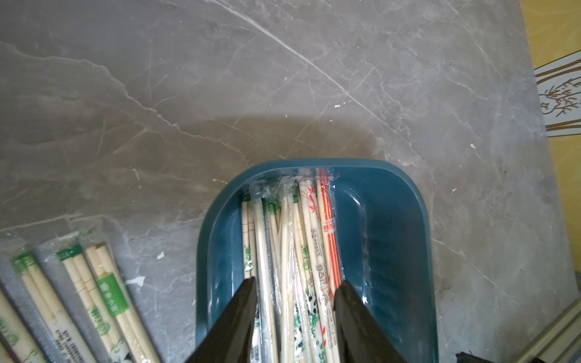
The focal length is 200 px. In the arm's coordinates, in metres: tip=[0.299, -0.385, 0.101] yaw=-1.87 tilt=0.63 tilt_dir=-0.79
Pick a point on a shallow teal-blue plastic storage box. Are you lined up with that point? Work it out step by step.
Shallow teal-blue plastic storage box: at (382, 214)
Going straight down, the gripper lands at: (262, 251)
Offset right in the image ~ 0.107 m
Offset up in the image ~ 0.025 m
Image right, in the arm's axes = (cos(yaw), sin(yaw)) = (cos(-1.87), sin(-1.87)) = (-0.295, -0.956)
Image up, in the arm's axes = (-sin(yaw), cos(yaw)) = (0.956, -0.295)
Move = offset right * image right + offset up * image up = 0.107 * (-0.295, -0.956) + 0.025 * (0.956, -0.295) = (-0.008, -0.110) m
New position = tip + move = (0.299, -0.385) + (-0.008, -0.110) = (0.291, -0.495) m
Length of the move = sqrt((-0.008)**2 + (-0.110)**2) = 0.110 m
Lined up (within 0.02 m)? 0.110 >= 0.02, so no
